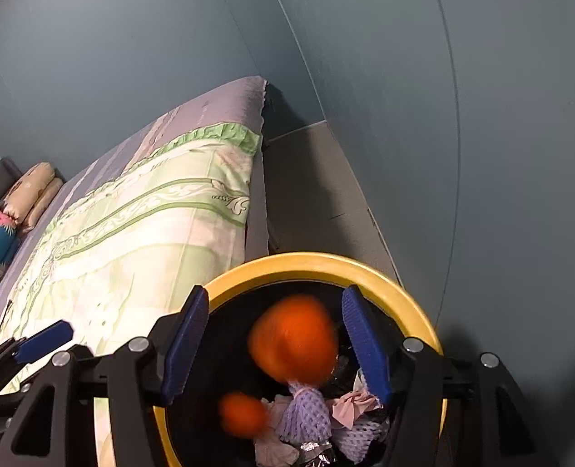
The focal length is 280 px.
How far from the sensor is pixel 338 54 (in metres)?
0.57

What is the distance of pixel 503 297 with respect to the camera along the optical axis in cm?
20.0

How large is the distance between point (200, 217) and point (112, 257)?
0.21 m

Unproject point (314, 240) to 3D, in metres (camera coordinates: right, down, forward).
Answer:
(0.100, 0.027, 1.050)

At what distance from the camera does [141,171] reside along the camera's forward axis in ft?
2.41

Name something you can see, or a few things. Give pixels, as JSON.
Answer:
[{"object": "blurred orange ball", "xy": [294, 339]}]

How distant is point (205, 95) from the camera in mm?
1409

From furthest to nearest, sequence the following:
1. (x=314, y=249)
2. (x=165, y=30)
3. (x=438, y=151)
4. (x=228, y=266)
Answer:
(x=165, y=30), (x=314, y=249), (x=228, y=266), (x=438, y=151)

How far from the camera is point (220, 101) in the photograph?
44.39 inches

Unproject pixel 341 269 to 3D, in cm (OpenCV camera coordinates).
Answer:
(5.0, 3.4, 25.3)

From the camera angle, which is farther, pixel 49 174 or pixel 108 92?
pixel 49 174

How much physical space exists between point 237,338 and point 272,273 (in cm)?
10.1

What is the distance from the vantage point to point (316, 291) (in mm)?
277

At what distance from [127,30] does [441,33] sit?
1790mm

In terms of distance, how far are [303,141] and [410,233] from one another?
120.7 cm

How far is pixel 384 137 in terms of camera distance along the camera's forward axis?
495mm

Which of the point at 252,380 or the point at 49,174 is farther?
the point at 49,174

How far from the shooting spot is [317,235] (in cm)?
105.9
